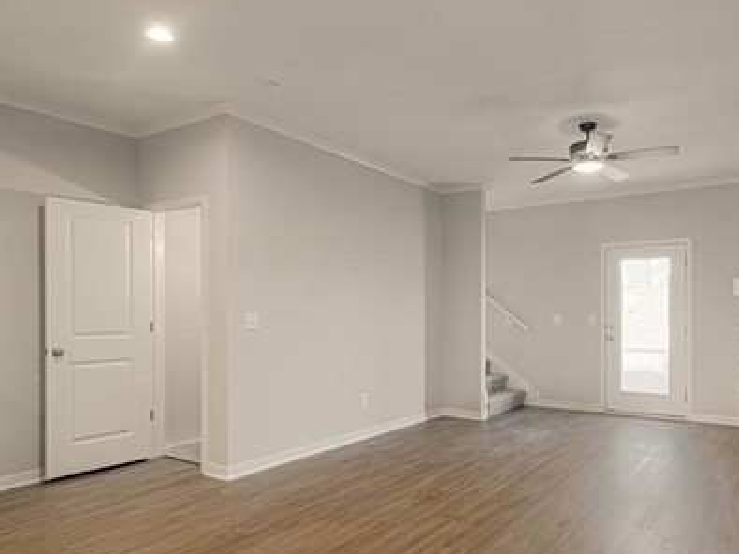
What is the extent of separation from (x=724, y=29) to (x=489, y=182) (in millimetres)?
3688

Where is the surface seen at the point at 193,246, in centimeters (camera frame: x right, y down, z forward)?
(-162, -27, 568)

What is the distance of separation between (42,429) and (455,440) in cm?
344

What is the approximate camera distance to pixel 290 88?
414 centimetres

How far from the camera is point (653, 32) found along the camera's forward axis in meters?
3.01

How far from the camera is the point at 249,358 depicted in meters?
4.57

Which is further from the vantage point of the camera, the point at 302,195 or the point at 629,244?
the point at 629,244

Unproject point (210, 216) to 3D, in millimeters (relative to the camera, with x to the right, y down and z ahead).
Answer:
(-1179, -447, 4590)

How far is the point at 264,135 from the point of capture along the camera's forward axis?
481cm

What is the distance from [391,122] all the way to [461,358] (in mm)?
3120

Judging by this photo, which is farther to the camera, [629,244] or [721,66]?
[629,244]

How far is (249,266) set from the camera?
462cm

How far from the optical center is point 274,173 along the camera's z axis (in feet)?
16.0

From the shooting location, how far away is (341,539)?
3.14 meters

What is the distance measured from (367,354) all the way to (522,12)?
3.62 metres

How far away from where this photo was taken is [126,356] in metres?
4.96

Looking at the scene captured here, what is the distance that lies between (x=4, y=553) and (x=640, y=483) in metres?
4.01

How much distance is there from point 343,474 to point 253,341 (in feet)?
4.15

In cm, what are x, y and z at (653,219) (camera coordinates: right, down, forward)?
(348, -70, 656)

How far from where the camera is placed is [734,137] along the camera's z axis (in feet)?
15.2

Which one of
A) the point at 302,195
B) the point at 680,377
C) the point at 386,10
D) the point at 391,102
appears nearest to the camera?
the point at 386,10

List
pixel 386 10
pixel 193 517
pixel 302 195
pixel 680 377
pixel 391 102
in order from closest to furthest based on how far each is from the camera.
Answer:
pixel 386 10, pixel 193 517, pixel 391 102, pixel 302 195, pixel 680 377

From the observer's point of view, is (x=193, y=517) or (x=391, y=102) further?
(x=391, y=102)
